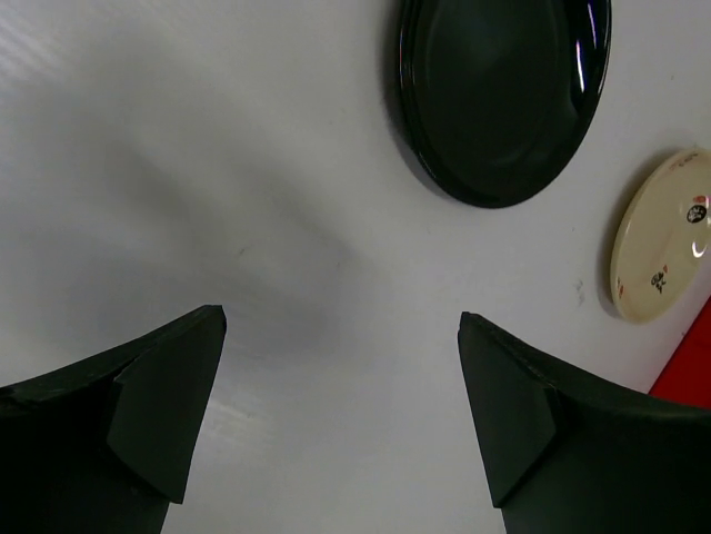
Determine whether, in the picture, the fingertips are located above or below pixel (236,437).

Above.

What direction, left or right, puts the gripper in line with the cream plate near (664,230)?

Right.

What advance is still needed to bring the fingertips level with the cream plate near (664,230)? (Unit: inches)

7.4 inches.

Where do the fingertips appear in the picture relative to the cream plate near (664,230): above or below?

Below.

